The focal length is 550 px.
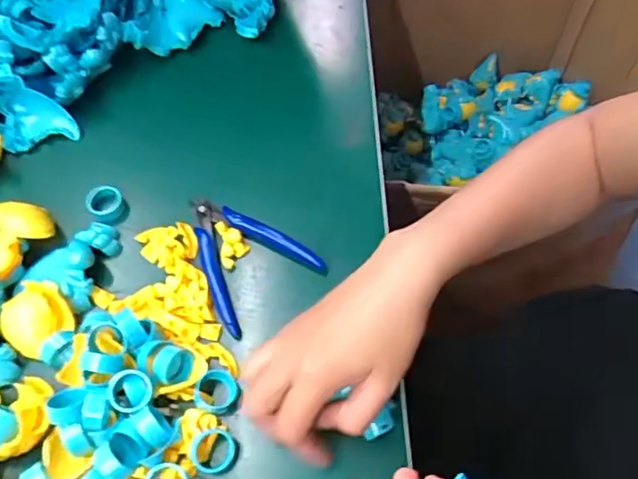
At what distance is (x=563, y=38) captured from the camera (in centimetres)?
102.9

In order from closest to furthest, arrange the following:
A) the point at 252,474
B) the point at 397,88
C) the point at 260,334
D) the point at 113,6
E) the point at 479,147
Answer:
the point at 252,474 < the point at 260,334 < the point at 113,6 < the point at 479,147 < the point at 397,88

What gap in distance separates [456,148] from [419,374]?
23.96 inches

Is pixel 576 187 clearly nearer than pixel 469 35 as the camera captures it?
Yes

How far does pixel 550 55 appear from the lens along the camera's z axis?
3.518ft

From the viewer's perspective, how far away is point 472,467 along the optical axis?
1.225ft

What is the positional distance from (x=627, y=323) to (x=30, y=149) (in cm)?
48.5

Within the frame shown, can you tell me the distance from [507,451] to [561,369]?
0.229 ft

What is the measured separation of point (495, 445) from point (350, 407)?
0.448ft

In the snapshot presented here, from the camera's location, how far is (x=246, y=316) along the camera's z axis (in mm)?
393

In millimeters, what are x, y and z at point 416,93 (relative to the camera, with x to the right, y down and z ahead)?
(181, -269, 999)

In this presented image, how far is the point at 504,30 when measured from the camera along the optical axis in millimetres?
1009

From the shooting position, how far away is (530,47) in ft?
3.451

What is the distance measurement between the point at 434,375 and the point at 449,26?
79.0cm

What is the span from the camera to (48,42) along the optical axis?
1.529 feet

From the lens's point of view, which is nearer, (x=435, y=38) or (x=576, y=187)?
(x=576, y=187)

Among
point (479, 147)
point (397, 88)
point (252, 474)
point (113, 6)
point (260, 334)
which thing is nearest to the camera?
point (252, 474)

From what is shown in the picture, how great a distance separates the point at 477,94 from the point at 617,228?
0.540 m

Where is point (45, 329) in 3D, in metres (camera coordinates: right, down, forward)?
(-0.182, 0.060, 0.382)

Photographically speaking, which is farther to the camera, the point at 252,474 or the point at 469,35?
the point at 469,35

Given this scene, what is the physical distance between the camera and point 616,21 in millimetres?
883

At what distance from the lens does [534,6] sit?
37.56 inches

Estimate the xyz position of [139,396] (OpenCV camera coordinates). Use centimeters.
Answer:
(-11.1, 9.7, 35.0)
